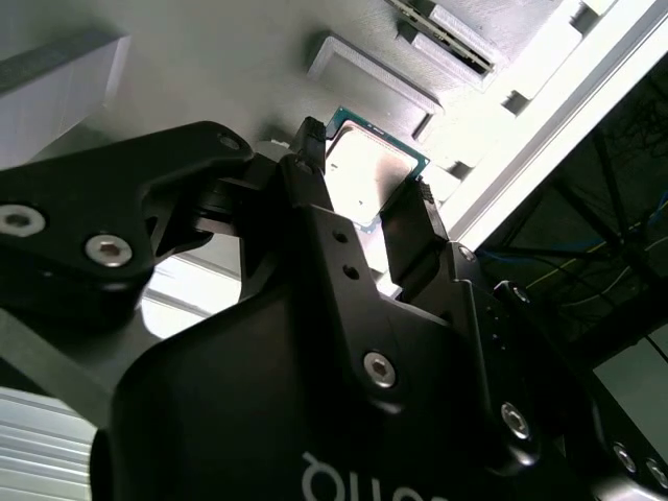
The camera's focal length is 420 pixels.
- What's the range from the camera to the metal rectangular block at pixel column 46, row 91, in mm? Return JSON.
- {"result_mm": 122}
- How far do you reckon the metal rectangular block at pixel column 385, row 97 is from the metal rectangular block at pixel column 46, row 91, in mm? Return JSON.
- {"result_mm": 119}
